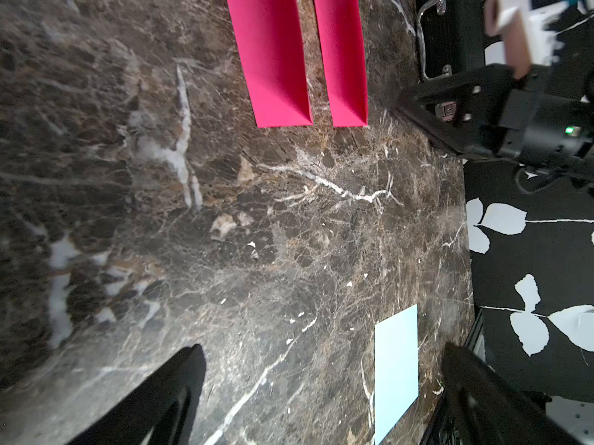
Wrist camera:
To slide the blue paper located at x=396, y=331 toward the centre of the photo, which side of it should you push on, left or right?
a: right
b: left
a
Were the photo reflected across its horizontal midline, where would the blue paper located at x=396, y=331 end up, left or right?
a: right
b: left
a
